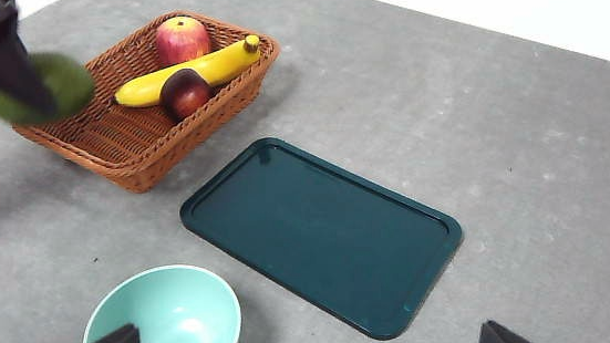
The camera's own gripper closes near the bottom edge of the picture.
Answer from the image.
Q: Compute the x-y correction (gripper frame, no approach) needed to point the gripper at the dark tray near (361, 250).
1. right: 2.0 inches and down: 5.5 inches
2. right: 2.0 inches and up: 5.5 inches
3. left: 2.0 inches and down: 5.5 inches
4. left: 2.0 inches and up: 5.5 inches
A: 1
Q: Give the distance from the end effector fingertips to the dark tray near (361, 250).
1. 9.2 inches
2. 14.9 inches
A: 2
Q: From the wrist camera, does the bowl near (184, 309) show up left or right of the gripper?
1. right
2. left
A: 2
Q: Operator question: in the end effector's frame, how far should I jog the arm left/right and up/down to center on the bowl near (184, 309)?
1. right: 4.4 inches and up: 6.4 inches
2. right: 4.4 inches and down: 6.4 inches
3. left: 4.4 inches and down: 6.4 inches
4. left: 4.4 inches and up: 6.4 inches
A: 3
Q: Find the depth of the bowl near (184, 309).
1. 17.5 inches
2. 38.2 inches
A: 1
